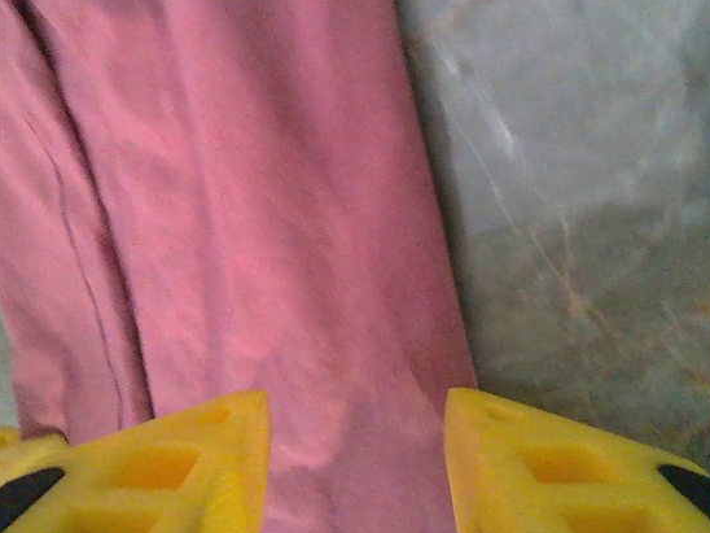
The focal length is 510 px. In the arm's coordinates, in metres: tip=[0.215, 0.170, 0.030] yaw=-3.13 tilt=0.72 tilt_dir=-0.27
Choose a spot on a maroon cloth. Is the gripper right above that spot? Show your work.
Maroon cloth: at (182, 170)
Spot straight below the gripper: (399, 380)
Gap right in the picture ≈ -0.071 m
Gap up in the picture ≈ 0.036 m
Picture right, in the arm's axes = (cos(yaw), sin(yaw)) = (cos(-3.13), sin(-3.13)) = (-1.000, -0.012)
Picture up, in the arm's axes = (-sin(yaw), cos(yaw)) = (0.012, -1.000)
Move = gap right × picture right + gap up × picture up = -0.071 × (-1.000, -0.012) + 0.036 × (0.012, -1.000) = (0.071, -0.035) m
Goal = tip + move = (0.215, 0.170) + (0.071, -0.035) = (0.286, 0.135) m
Length of the move = √(0.071² + (-0.035)²) = 0.079 m
Lined up (within 0.02 m)? 0.079 ≥ 0.02, so no
